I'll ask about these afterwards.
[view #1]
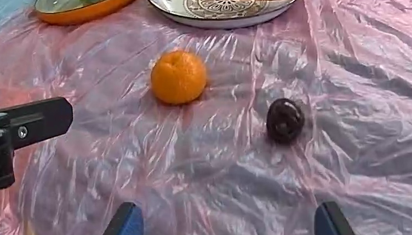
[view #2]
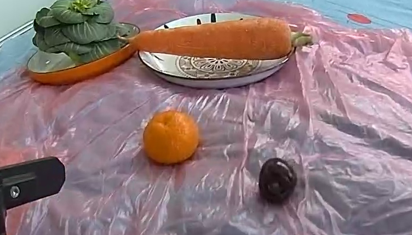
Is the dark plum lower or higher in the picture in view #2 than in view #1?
Lower.
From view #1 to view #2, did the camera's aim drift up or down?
Up.
